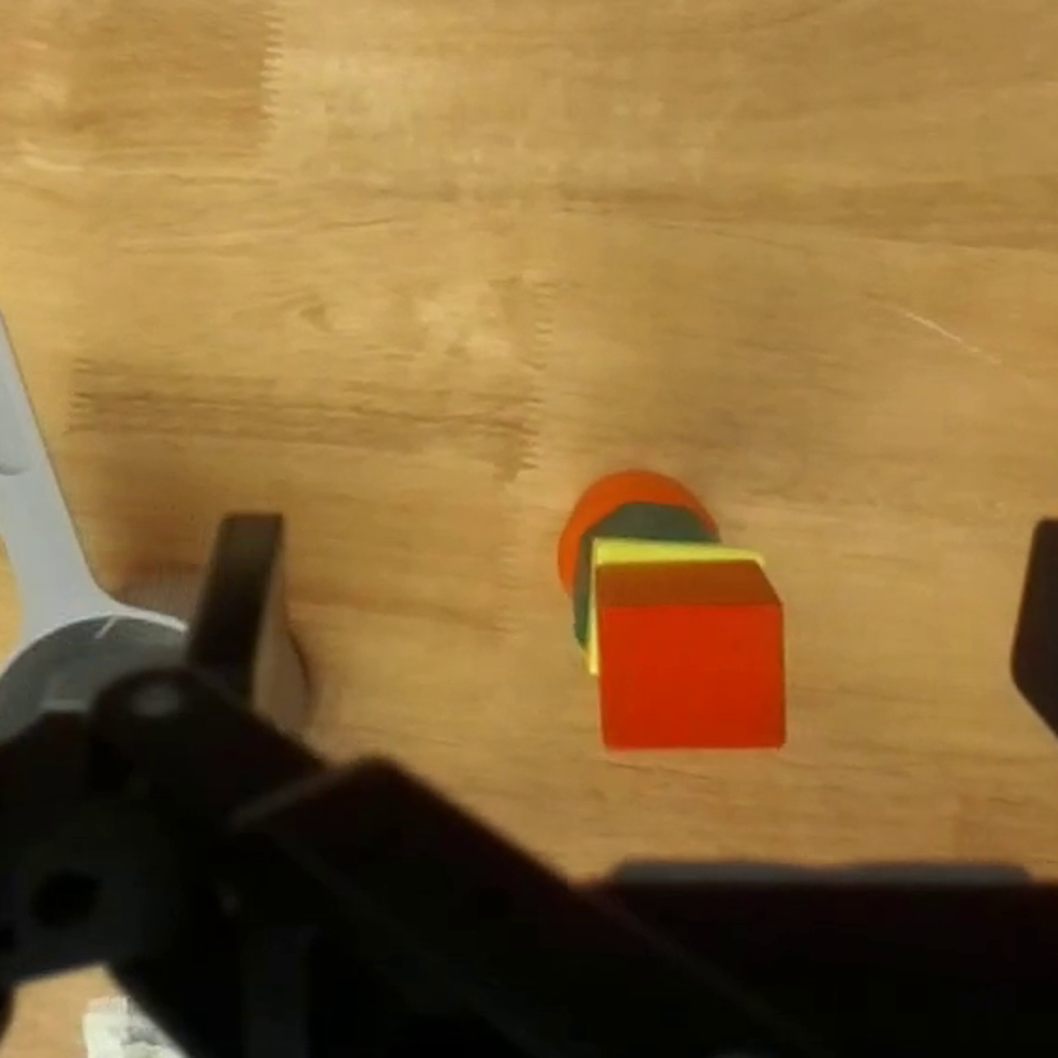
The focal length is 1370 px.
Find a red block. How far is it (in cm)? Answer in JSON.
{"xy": [691, 620], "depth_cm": 24.5}
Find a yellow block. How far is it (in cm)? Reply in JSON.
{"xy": [617, 551], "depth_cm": 28.1}
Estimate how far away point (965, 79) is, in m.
0.359
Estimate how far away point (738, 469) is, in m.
0.382
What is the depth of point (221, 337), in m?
0.392
